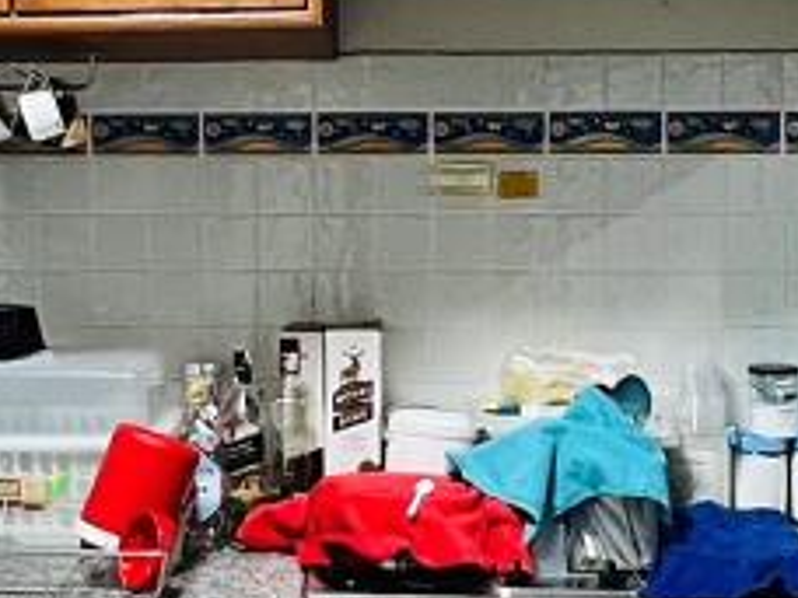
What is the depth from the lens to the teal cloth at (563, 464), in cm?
202.5
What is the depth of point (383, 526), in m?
1.938
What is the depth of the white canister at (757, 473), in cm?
222.5
